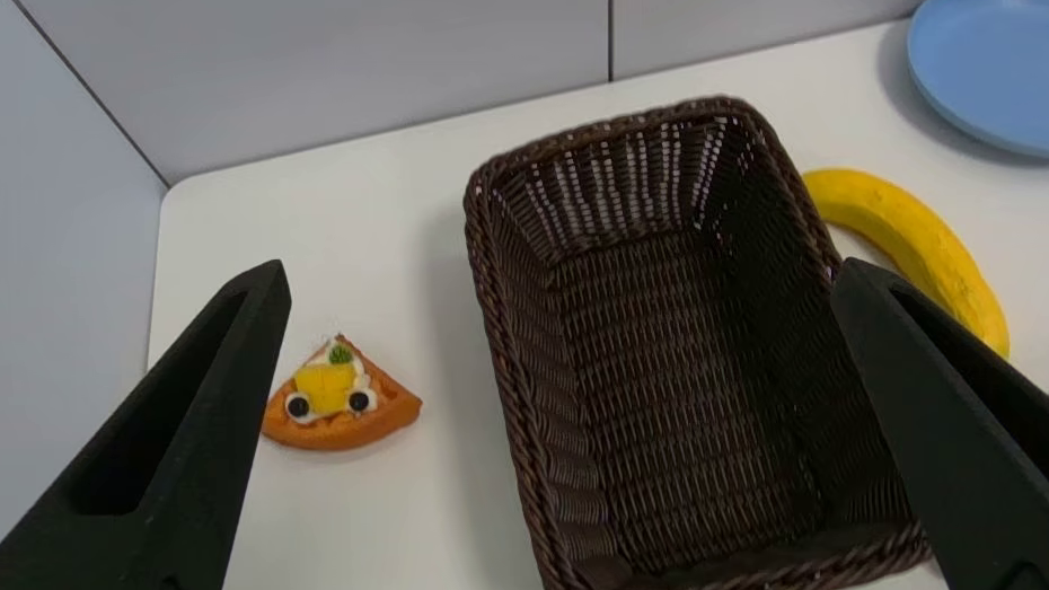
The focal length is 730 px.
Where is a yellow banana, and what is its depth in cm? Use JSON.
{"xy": [863, 202], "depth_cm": 50.7}
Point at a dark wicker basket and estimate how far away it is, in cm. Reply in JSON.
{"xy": [713, 499], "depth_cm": 44.0}
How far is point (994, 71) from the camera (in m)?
0.59
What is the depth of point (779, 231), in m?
0.44
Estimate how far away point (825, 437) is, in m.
0.42
